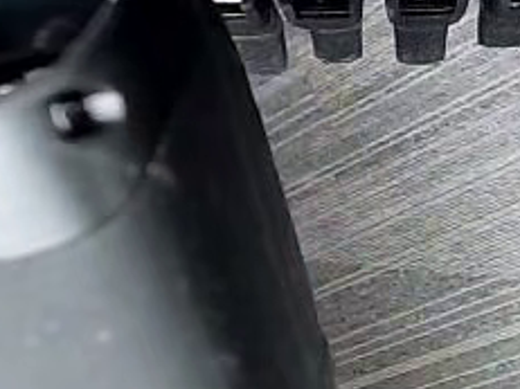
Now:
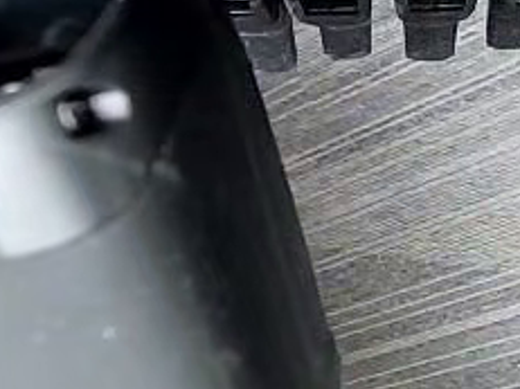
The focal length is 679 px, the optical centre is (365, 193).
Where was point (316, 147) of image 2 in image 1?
[334, 163]
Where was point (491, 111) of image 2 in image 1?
[508, 116]
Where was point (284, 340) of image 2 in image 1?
on the gripper
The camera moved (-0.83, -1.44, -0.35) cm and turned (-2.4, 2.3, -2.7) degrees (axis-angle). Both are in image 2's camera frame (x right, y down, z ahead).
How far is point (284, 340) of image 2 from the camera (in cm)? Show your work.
Match in image 1: it moves with the camera, so can't triangulate
Estimated depth: about 6.1 cm
